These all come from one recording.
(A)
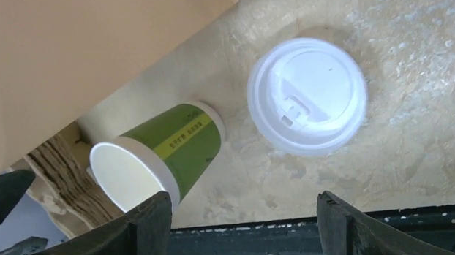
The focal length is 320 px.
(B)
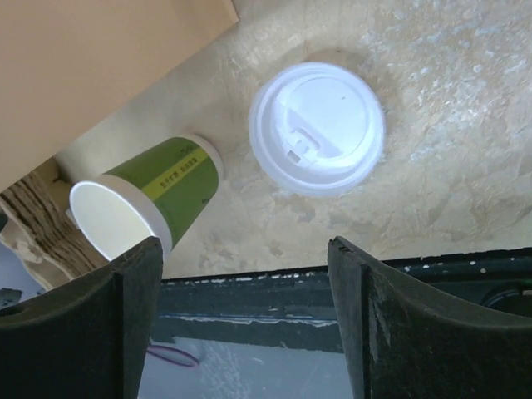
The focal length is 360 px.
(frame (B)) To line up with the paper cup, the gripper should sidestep left.
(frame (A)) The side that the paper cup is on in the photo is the left.
